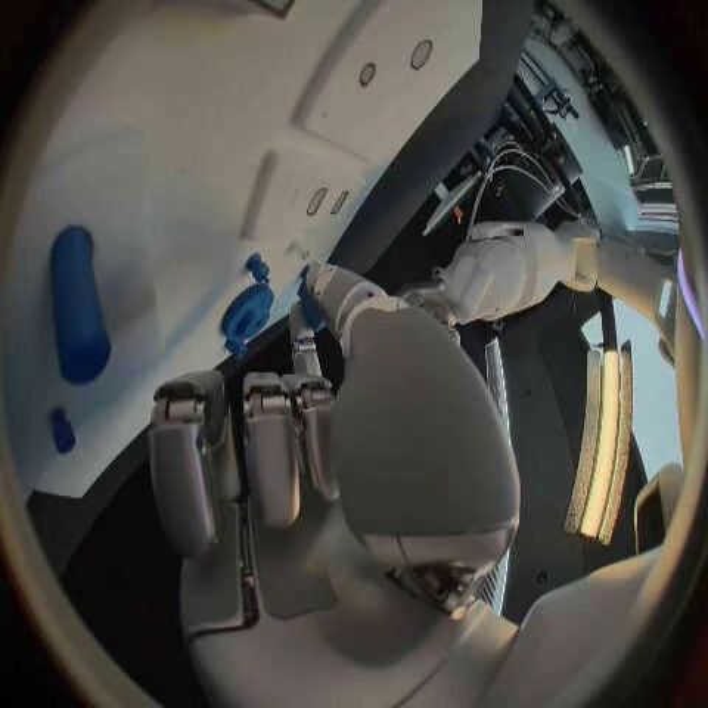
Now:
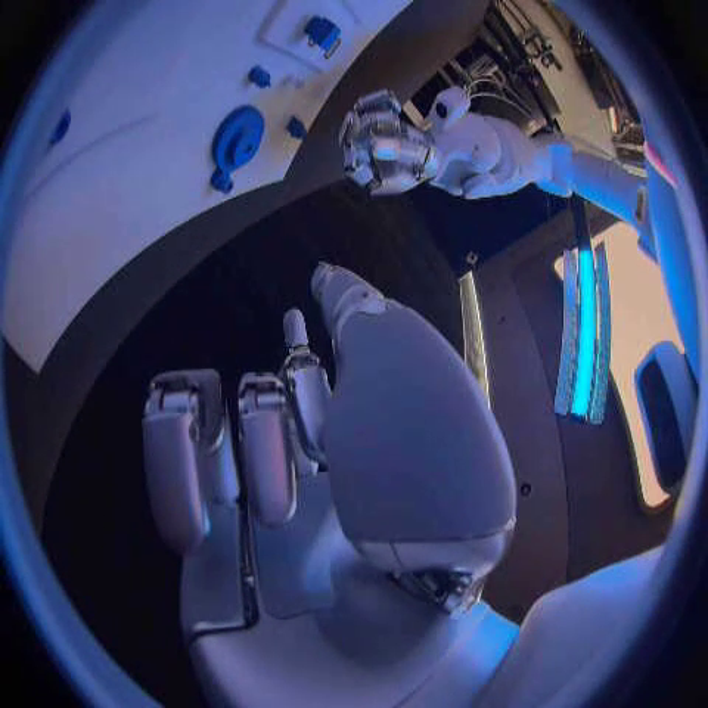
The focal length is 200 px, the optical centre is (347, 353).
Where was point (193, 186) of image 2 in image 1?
[209, 354]
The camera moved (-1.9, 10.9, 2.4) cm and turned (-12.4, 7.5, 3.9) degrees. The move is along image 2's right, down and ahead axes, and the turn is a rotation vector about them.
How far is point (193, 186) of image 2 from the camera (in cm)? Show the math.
Same point in image 1: (209, 354)
Lens distortion: too large to triangulate
Estimated depth ≈ 14.0 cm
